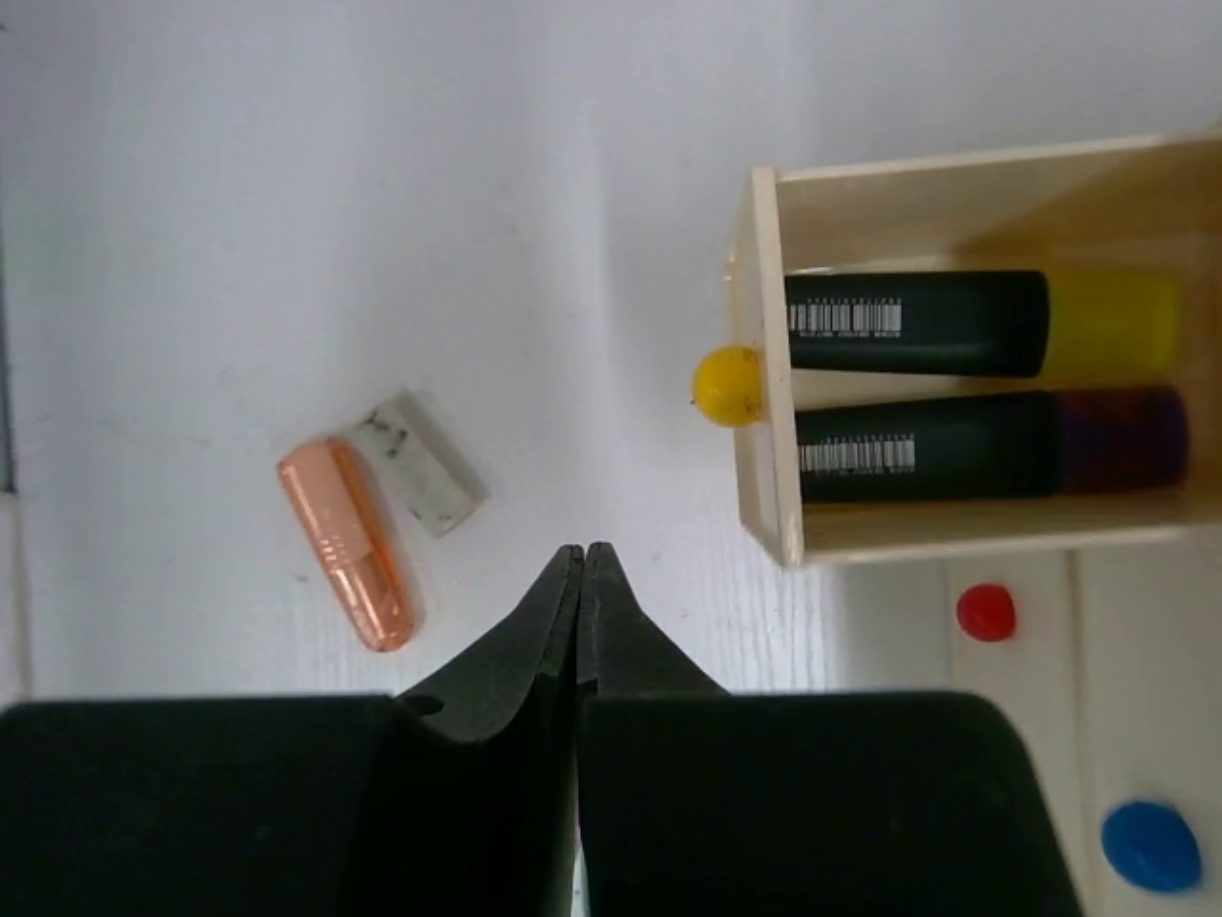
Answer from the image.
**Question:** Is the orange cap located at column 348, row 543 lost if only the right half of the frame is kept?
**Answer:** Yes

**Question:** If a spotlight sweeping sideways lit the white eraser located at column 424, row 463 first and then the yellow knob located at column 728, row 384, which way was it moving, left or right?
**Answer:** Right

**Question:** If a grayscale depth render shows close things white and distant things black, which would be whiter, the orange cap located at column 348, row 543 or the yellow knob located at column 728, row 384?
**Answer:** The yellow knob

**Question:** To keep the yellow knob located at column 728, row 384 from colliding with the orange cap located at column 348, row 543, which sideways direction in the image should it not be moved, right or left?
**Answer:** Left

**Question:** Sorting objects by depth in ascending order, with depth measured from the camera, which comes first, the yellow knob located at column 728, row 384 or the orange cap located at column 348, row 543?
**Answer:** The yellow knob

